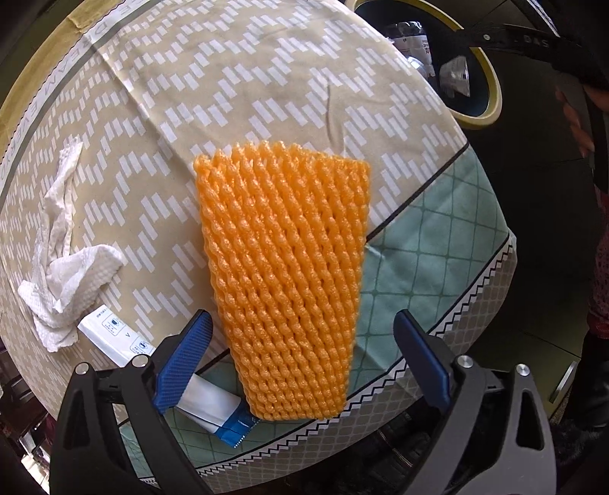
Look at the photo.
Q: What depth would a depth sensor at the camera report for pixel (339, 346)? Roughly is fine.
A: 4 in.
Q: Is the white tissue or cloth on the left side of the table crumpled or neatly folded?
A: Crumpled
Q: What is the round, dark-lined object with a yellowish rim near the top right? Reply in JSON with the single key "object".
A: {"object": "trash bin"}
Q: Is it the case that pixel (118, 356) lies farther from the camera than pixel (218, 347)? (Y/N)
A: N.
Q: camera to pixel (207, 322) distance pls
Roughly is fine.
A: 4 in.
Q: How far does the camera sit from the table seen at (266, 76)? Roughly is fine.
A: 4 in.
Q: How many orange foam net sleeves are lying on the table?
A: There is one orange foam net sleeve on the table.
